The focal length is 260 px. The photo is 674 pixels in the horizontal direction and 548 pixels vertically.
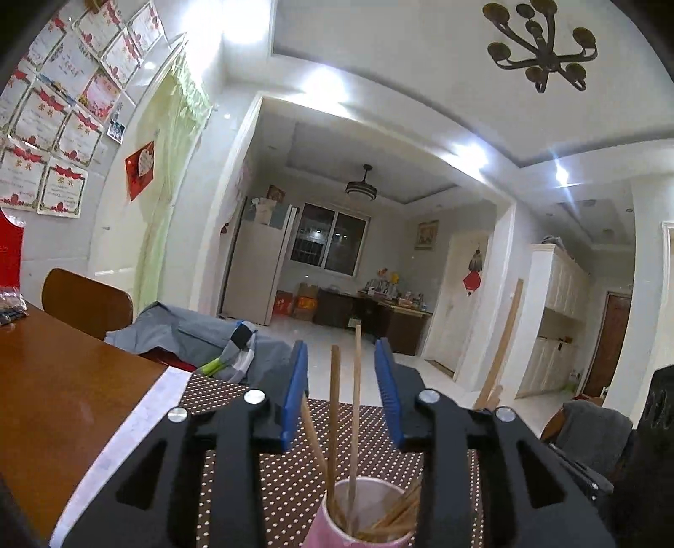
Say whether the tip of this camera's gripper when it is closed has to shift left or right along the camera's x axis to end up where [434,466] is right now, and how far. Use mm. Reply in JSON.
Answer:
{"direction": "right", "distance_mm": 23}

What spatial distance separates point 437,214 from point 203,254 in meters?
3.804

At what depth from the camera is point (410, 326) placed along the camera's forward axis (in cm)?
369.0

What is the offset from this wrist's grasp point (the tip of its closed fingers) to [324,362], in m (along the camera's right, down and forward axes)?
(-0.148, 0.818, 2.528)

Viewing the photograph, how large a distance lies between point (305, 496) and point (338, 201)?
4768 millimetres

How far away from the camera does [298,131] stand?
289.8 centimetres

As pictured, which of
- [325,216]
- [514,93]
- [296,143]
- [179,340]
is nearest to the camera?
[179,340]

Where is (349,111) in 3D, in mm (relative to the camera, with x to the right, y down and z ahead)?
(91, -1545, 1992)

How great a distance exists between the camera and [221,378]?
0.513 meters

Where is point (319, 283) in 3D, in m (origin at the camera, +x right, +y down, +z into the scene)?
(-0.365, 0.042, 4.764)

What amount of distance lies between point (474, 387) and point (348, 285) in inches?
115.24

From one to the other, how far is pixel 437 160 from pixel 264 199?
2232 millimetres

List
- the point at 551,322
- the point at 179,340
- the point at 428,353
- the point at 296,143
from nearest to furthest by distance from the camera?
the point at 179,340 < the point at 551,322 < the point at 296,143 < the point at 428,353

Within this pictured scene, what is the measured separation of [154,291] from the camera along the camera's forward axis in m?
1.663

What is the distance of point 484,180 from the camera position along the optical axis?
2.412 meters

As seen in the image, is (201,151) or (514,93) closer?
(514,93)

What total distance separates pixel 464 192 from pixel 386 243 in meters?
2.003

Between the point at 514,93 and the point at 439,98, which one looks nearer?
the point at 514,93

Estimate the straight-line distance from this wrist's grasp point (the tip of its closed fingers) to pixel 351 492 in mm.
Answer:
141

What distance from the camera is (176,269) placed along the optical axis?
1.781m

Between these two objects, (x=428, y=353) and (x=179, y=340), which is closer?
(x=179, y=340)

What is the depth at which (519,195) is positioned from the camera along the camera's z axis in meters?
2.498

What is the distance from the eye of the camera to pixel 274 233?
11.010 ft

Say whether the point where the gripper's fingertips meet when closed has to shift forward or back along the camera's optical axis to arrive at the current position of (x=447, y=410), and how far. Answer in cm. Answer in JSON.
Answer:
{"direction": "back", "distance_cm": 6.4}

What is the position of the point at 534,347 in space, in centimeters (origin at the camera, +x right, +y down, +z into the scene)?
(242.0, 82.0, 246.6)

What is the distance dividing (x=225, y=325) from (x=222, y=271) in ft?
8.310

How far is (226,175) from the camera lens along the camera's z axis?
1.823 meters
